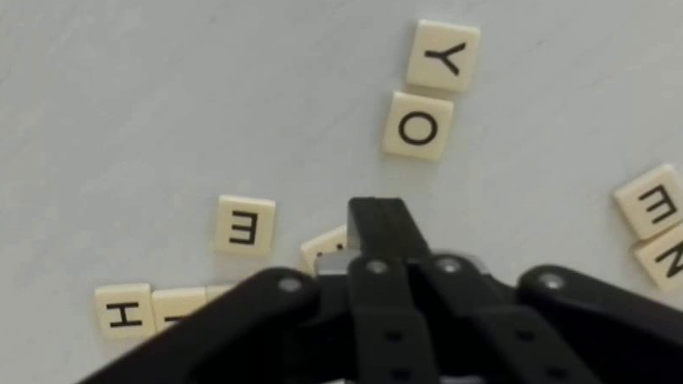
estimated depth of pixel (126, 215) - 197mm
dist pixel (366, 83) to pixel (564, 371) - 113mm
pixel (7, 3) depth - 173mm
